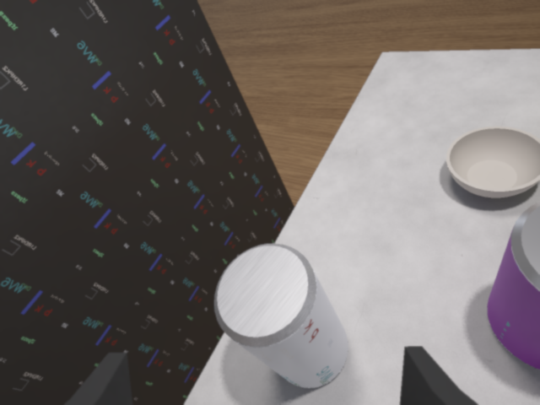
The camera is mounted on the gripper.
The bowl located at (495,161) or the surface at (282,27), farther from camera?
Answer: surface at (282,27)
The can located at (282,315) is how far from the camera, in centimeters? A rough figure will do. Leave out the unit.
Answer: 19
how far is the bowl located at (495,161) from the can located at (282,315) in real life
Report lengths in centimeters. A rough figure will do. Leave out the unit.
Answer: 28
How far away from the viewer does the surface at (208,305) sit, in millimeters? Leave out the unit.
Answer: 843
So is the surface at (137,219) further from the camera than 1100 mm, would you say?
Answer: No.
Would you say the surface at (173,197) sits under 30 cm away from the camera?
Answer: No.
